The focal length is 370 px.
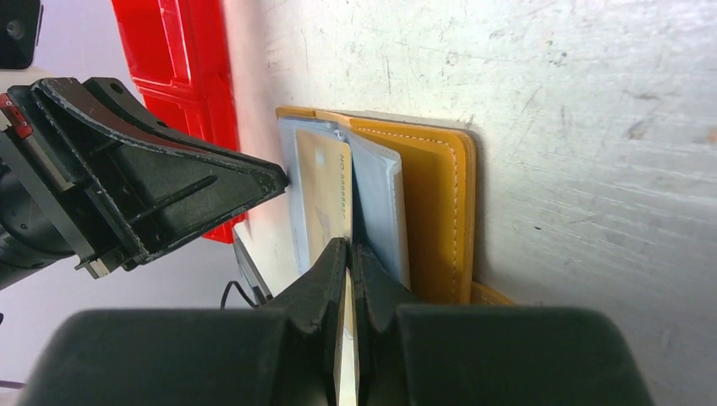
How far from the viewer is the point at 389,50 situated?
110 millimetres

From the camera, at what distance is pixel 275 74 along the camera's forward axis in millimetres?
216

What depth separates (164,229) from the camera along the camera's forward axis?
202 mm

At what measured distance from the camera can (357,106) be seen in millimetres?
137

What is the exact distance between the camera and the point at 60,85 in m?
0.173

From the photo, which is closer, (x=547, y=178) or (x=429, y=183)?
(x=547, y=178)

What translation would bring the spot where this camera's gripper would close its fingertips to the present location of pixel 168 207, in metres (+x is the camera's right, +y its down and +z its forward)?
(-0.099, -0.015, 0.049)

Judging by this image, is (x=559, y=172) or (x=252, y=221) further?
(x=252, y=221)

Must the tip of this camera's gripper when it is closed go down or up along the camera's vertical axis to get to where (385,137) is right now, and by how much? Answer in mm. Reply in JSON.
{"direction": "up", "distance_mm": 39}

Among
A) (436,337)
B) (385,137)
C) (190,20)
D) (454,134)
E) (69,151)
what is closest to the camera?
(436,337)

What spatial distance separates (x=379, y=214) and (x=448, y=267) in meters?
0.027

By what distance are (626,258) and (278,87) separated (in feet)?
0.646

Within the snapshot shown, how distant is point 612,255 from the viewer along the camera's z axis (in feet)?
0.216

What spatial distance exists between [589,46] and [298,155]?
14.4 cm

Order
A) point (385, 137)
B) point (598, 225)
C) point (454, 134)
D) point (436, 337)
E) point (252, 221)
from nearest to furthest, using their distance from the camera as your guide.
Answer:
1. point (436, 337)
2. point (598, 225)
3. point (454, 134)
4. point (385, 137)
5. point (252, 221)

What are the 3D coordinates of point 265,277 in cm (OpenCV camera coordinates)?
(-12.3, 10.2, 50.4)

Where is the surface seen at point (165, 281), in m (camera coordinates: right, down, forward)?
(-0.387, 0.160, 0.742)

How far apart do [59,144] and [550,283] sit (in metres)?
0.211

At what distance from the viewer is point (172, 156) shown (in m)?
0.190

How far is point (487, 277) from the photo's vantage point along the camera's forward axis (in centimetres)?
9.8

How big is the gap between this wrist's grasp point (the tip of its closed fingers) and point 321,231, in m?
0.028

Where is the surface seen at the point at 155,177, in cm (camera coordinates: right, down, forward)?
(-10.6, -1.3, 19.3)

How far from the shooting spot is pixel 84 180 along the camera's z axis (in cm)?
17.9

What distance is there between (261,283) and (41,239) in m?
0.415

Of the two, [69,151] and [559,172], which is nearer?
[559,172]

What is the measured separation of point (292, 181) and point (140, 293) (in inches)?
26.66

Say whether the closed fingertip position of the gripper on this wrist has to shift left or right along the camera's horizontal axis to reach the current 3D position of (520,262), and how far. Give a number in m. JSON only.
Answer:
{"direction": "right", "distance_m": 0.042}
